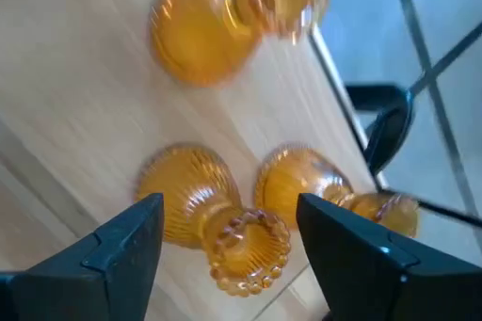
The amber candle stick holder located at 240,234 closer than 0.01 m to the fingertips?
Options: Yes | No
No

